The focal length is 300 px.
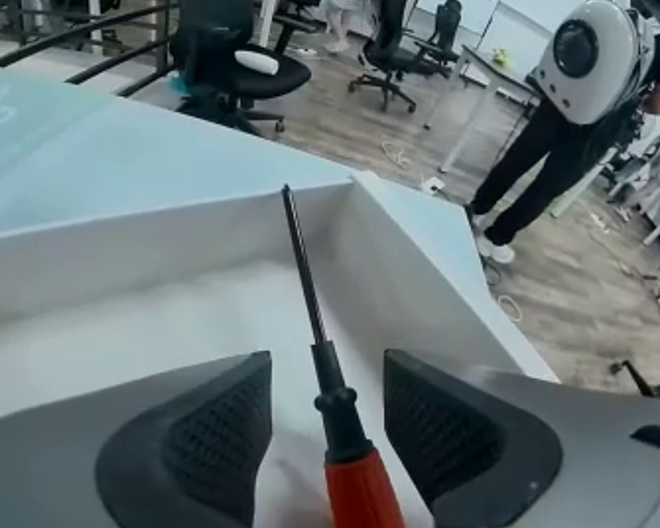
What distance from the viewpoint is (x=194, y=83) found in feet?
3.32

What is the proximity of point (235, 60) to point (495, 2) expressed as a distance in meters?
4.77

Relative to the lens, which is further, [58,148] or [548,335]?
[548,335]

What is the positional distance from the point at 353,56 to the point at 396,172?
2.54 meters

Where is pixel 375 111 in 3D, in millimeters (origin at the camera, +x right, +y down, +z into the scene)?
(397, -1298, 2308)

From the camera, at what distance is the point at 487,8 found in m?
3.26

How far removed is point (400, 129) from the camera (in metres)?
2.24

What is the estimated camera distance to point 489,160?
7.778 ft

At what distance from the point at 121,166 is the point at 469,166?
2453mm

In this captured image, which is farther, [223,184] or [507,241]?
[507,241]

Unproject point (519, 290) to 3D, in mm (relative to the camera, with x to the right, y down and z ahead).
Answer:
(1022, 172, 1482)

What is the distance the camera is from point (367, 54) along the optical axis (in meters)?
2.14

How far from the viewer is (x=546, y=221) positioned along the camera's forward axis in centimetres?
201.6

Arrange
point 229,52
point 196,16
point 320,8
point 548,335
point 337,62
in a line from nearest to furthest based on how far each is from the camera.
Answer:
point 196,16 → point 229,52 → point 548,335 → point 337,62 → point 320,8

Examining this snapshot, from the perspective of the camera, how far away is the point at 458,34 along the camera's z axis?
12.068 ft

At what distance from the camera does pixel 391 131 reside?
2.16 meters

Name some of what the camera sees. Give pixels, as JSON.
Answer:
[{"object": "screwdriver", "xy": [365, 515]}, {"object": "open white box", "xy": [87, 278]}]

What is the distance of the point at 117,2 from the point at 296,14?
10.004 feet
